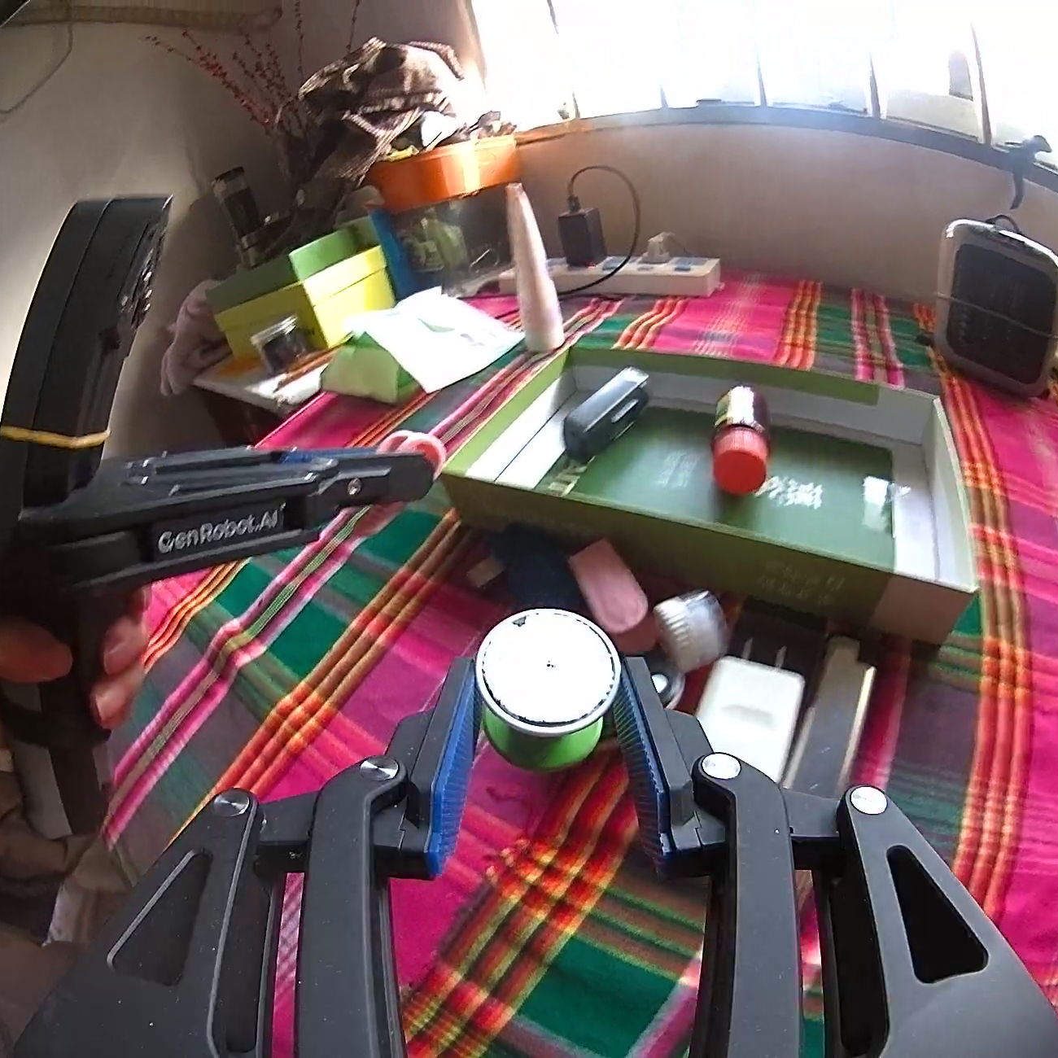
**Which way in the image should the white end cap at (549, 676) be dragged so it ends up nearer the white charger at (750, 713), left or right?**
right

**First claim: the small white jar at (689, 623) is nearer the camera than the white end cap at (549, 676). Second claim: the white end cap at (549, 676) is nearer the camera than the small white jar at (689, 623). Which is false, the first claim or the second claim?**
the first claim

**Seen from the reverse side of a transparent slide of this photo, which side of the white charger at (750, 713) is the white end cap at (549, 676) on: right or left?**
right

